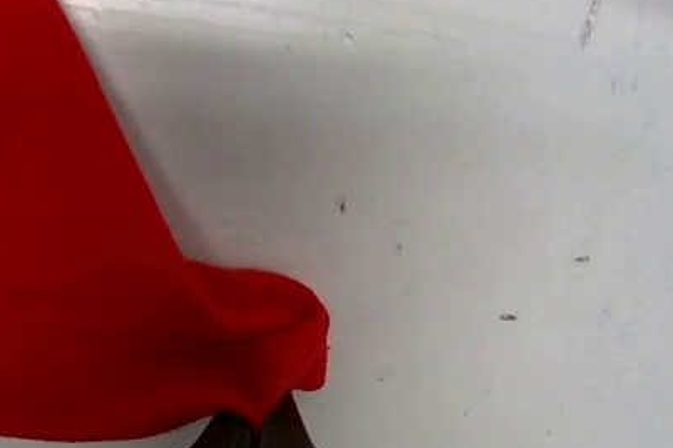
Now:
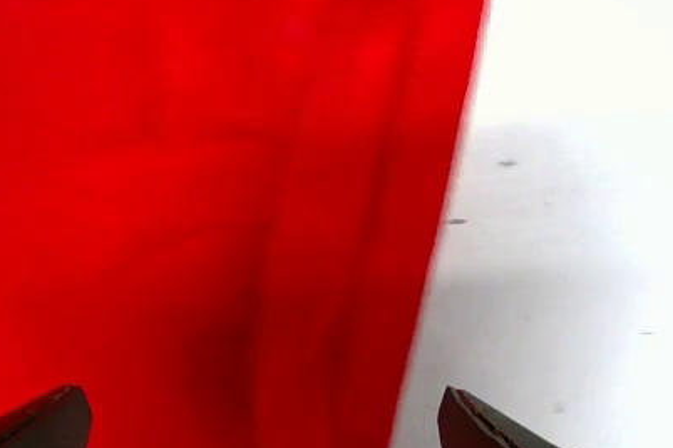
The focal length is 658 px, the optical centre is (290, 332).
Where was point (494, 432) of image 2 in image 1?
on the gripper
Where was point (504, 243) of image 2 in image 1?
[557, 350]
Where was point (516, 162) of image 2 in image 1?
[595, 263]
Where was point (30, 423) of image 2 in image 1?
on the gripper
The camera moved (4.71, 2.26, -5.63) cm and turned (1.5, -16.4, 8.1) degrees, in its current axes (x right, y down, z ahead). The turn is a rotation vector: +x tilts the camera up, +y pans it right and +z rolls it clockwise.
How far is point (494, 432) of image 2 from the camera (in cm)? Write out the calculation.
Match in image 1: it moves with the camera, so can't triangulate
Depth: about 11.5 cm
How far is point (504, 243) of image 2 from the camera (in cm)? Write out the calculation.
Match in image 1: (557, 350)
Lens distortion: small
With the camera's turn undone = (557, 350) rotated by (-1.5, 16.4, -8.1) degrees = (814, 312)
Shift in x = 814 - 504 = 310 px
Pixels from centre = 814 - 290 = 524 px
Depth = (focal length * move right - pixels from centre * move ahead) / shift = (658 * 4.71 - 524 * (-5.63)) / 310 = (3099.18 - (-2950.12)) / 310 = 6049.3 / 310 = 19.5 cm
